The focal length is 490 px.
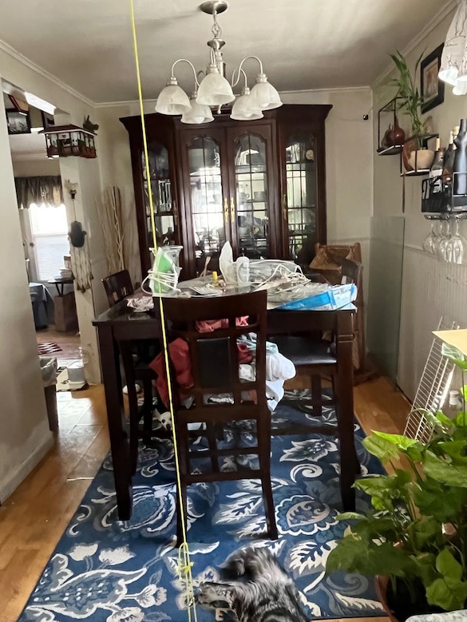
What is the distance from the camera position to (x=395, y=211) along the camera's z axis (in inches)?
133

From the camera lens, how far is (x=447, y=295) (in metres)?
2.49

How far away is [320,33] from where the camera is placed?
2.59 meters

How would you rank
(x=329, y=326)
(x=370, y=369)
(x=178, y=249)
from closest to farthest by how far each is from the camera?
(x=329, y=326)
(x=178, y=249)
(x=370, y=369)

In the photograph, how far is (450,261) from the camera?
93.8 inches

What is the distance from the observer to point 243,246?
3902 mm

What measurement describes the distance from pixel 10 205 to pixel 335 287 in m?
1.69

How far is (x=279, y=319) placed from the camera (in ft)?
6.48

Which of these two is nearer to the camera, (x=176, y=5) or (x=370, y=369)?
(x=176, y=5)

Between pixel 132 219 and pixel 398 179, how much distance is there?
213cm

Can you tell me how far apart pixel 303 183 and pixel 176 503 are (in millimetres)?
2674

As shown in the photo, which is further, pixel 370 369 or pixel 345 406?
pixel 370 369

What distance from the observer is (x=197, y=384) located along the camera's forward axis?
1821 mm

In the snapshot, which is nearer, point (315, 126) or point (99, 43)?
point (99, 43)

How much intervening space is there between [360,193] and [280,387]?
2529mm

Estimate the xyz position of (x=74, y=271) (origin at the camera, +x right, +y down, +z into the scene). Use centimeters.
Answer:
(-119, -29, 372)

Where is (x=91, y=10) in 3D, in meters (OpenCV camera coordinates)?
(-0.62, -1.30, 2.15)

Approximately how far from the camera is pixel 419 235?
2.88 meters

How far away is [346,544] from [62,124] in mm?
3299

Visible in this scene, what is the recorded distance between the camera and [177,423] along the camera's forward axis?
1.89 meters

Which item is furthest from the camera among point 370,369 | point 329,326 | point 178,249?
point 370,369

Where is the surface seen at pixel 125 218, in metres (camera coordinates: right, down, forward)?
(-0.90, -0.77, 4.13)

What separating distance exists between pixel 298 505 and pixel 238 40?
7.80ft
